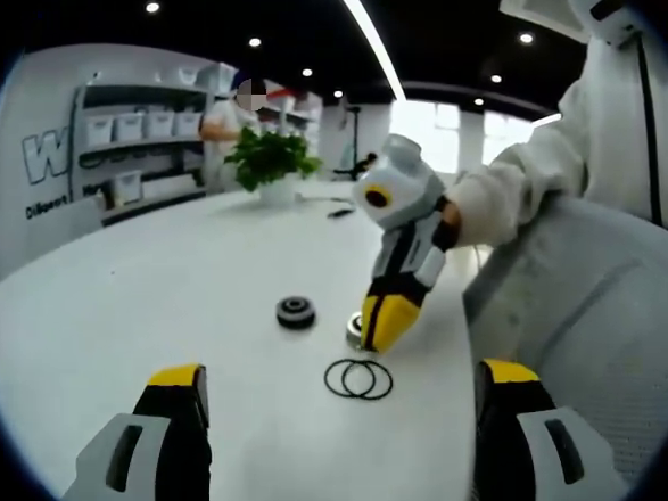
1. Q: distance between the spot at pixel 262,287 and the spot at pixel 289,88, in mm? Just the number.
4678
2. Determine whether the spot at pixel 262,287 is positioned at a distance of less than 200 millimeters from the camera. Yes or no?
no
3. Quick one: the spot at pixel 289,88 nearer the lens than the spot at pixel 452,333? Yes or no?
no
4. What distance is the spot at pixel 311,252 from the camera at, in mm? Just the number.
458
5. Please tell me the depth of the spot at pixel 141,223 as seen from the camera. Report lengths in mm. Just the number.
688
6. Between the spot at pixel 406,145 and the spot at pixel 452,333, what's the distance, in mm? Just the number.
205
